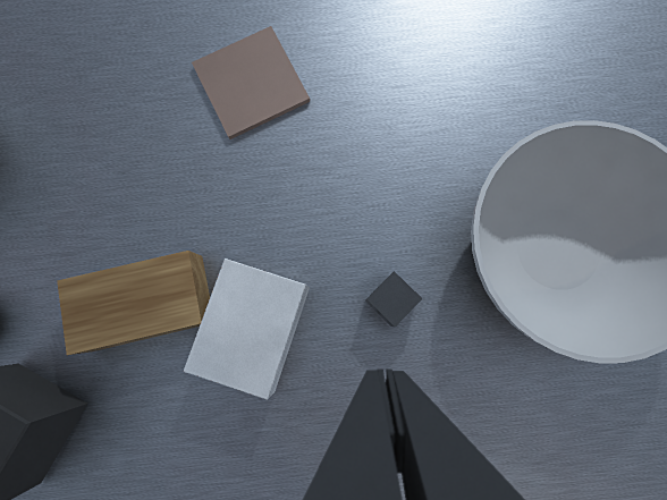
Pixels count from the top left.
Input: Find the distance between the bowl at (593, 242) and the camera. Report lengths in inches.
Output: about 11.5 inches
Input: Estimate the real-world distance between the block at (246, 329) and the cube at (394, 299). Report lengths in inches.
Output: about 3.6 inches
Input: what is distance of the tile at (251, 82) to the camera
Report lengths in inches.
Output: about 12.5 inches
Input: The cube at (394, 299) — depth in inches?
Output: about 10.6 inches
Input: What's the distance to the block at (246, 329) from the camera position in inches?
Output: about 10.4 inches
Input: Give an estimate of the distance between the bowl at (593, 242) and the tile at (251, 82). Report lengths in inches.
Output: about 10.4 inches
